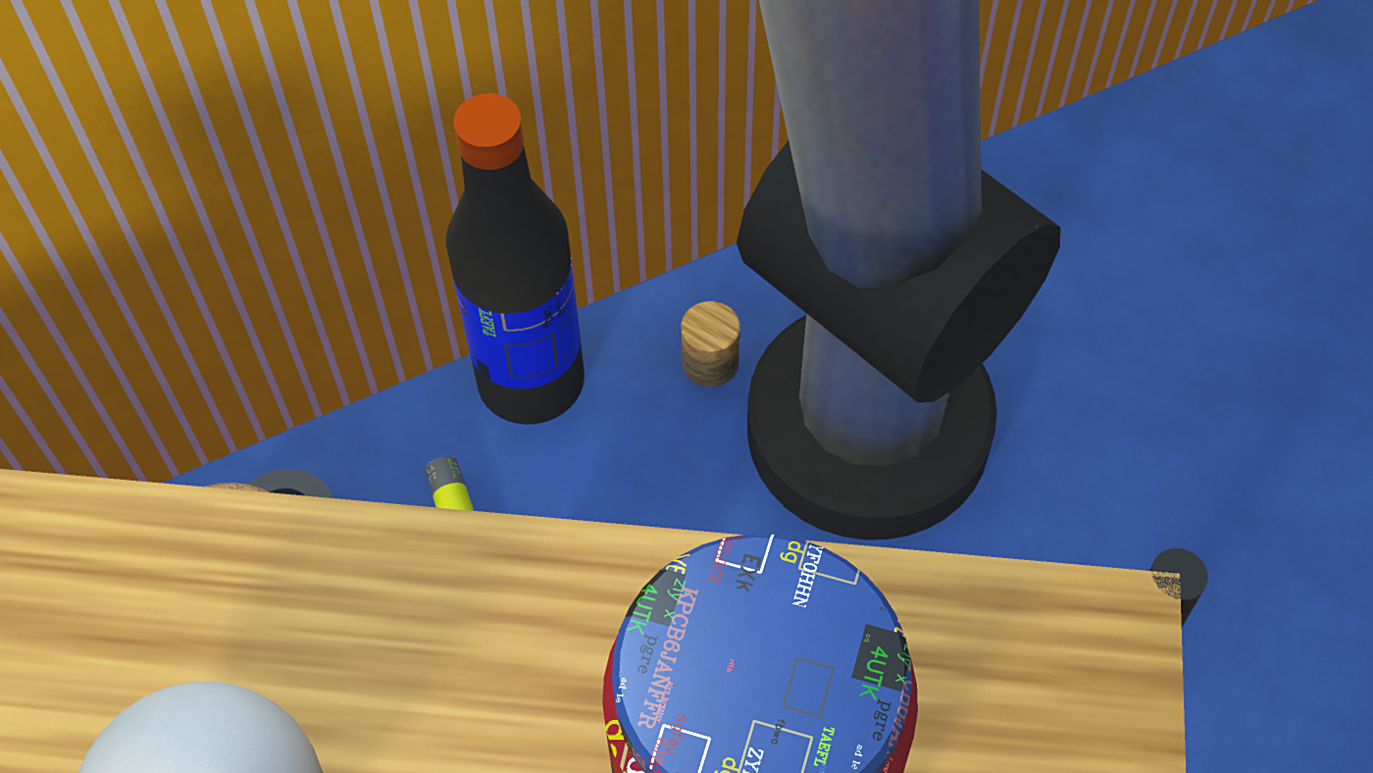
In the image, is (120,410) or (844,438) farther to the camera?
(120,410)

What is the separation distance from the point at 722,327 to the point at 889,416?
0.411 feet

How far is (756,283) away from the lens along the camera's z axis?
3.464 feet

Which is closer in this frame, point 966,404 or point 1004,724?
point 1004,724

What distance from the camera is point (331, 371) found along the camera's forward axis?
1.638m

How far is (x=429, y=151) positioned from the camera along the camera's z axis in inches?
57.10

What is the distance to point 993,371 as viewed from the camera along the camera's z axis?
1.026 meters

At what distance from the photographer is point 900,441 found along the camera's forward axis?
0.938 m

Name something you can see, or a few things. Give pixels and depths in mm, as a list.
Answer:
- bottle [512,272]: 886 mm

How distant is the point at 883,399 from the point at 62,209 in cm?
69.4

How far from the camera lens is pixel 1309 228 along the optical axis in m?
1.070

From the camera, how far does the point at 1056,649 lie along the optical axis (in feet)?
1.994

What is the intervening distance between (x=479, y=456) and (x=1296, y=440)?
0.443m

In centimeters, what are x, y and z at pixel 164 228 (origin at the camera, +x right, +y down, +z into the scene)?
(-39.0, -11.8, 138.0)

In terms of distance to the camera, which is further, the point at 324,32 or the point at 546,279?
the point at 324,32

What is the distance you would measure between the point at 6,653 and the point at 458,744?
15.5 cm

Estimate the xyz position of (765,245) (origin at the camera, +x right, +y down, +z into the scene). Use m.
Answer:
(0.036, -0.064, 0.836)

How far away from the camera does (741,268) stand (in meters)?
1.061
